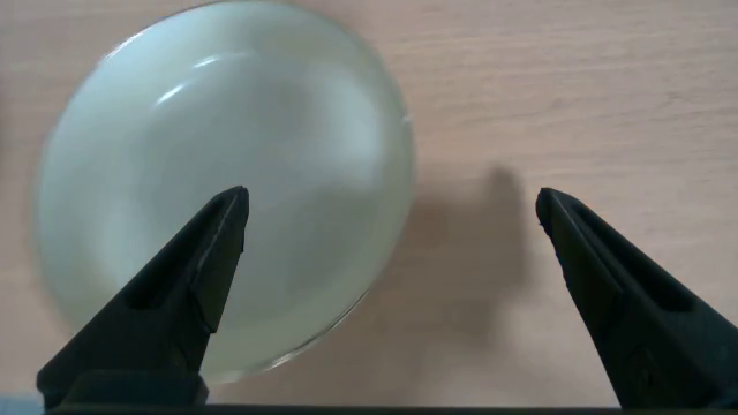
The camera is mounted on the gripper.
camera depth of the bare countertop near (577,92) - 180 millimeters
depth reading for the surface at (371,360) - 153 millimeters
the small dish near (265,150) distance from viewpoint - 182 millimeters
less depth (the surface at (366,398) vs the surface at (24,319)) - the surface at (366,398)
